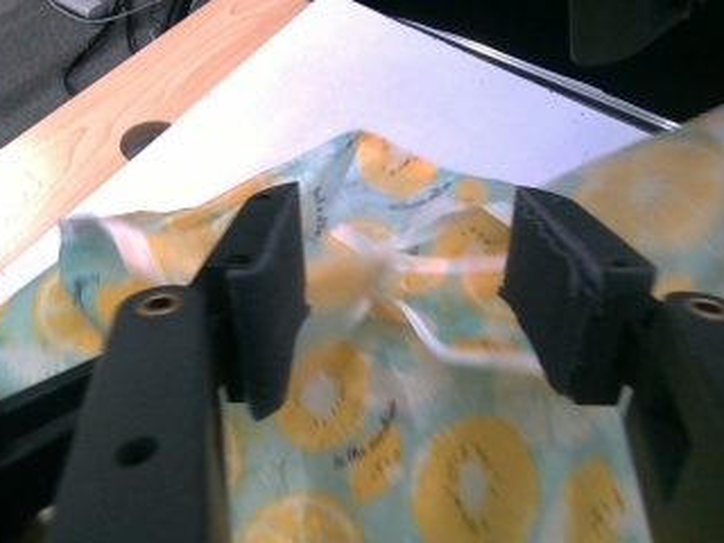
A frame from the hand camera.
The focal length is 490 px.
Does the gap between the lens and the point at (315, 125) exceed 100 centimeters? no
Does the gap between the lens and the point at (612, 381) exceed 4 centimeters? yes
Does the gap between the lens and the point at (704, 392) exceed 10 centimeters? no
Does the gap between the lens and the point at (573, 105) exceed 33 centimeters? yes
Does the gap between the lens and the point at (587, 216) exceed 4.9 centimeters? yes
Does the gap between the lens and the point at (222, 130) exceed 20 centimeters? yes
